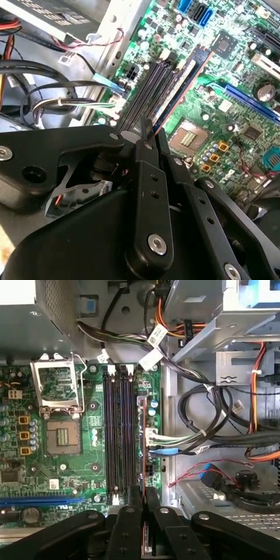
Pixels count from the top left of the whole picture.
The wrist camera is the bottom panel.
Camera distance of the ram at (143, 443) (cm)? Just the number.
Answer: 26.7
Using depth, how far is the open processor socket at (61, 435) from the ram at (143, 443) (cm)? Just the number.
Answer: 9.9
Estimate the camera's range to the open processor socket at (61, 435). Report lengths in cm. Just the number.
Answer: 27.3
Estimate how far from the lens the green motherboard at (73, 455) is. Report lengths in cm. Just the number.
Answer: 27.7
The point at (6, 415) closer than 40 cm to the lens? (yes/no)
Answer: Yes.
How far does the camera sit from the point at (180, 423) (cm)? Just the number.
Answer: 29.6
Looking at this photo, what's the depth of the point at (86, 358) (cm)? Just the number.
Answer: 28.0
